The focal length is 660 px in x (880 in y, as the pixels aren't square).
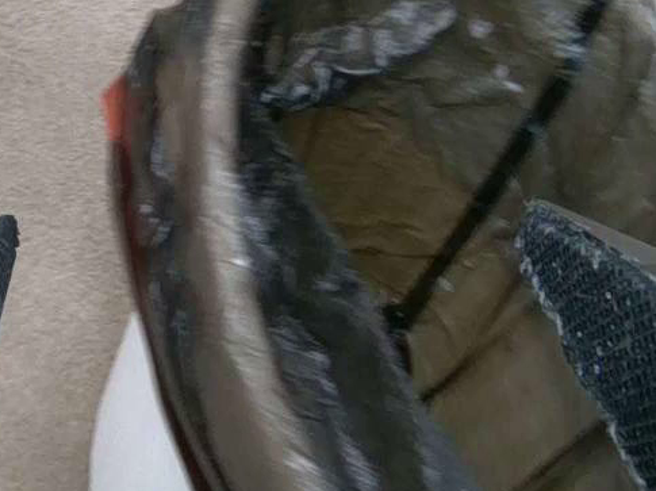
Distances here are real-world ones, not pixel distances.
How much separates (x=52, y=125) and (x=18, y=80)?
0.108ft

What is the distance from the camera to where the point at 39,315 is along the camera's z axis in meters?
0.366

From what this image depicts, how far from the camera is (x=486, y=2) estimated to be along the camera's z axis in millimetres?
315

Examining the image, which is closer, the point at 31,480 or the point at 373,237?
the point at 31,480

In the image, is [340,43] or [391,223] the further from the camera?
[391,223]

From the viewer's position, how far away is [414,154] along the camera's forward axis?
1.241ft

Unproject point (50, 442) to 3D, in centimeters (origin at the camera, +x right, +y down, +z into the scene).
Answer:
(-15.1, 8.2, 34.8)

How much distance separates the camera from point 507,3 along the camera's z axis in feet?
1.029

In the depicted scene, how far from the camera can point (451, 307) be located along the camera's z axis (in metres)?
0.409

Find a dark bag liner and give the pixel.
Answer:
[326,336]

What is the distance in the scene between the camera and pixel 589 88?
328 millimetres

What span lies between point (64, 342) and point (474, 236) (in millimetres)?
238

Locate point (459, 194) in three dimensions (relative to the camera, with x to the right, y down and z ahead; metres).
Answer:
(0.070, -0.022, 0.383)

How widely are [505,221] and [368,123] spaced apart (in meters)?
0.083

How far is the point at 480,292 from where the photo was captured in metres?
0.396

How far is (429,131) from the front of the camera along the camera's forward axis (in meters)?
0.368

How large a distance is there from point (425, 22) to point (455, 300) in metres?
0.139
